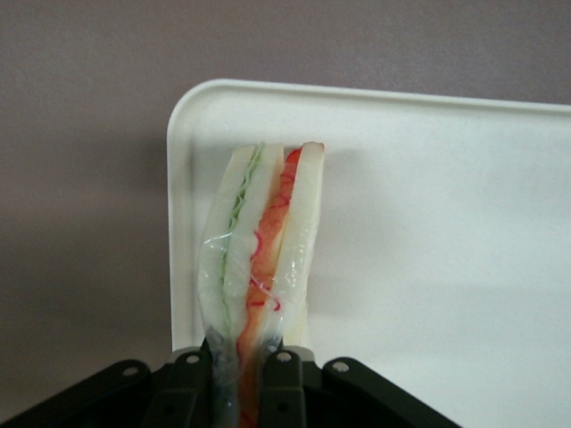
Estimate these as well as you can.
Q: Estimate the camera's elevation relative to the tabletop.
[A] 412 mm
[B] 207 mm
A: B
